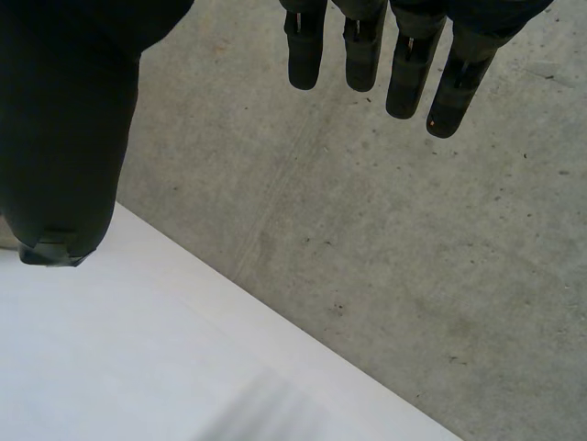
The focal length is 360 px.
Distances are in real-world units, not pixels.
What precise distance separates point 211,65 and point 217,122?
0.12 meters

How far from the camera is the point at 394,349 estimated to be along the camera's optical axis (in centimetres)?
62.3

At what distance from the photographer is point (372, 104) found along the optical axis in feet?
2.08

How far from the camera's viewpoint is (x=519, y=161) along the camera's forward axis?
1.829 ft

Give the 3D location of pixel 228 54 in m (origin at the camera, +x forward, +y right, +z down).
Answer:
(0.727, -0.124, -0.328)

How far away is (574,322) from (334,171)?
438 mm

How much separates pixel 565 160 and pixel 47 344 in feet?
2.33

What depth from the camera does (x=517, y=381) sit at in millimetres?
561

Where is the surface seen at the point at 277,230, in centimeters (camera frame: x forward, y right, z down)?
(69.6, -2.5, 2.4)

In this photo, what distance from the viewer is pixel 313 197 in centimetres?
67.1

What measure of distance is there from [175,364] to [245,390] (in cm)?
8.9

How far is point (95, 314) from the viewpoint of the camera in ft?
1.41

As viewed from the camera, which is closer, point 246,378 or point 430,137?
point 246,378

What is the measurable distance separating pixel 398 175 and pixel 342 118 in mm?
144

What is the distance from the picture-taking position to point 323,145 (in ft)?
2.18

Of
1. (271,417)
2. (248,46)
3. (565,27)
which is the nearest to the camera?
(271,417)

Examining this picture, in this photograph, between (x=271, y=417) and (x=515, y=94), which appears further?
(x=515, y=94)

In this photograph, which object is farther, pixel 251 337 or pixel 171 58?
pixel 171 58

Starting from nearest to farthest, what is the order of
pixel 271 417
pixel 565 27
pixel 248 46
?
pixel 271 417
pixel 565 27
pixel 248 46

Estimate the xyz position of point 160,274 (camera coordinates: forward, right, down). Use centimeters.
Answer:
(60.2, -21.6, 9.4)

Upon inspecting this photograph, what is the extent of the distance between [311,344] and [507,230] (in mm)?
374

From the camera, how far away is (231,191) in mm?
728

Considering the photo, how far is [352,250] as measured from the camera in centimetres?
64.7
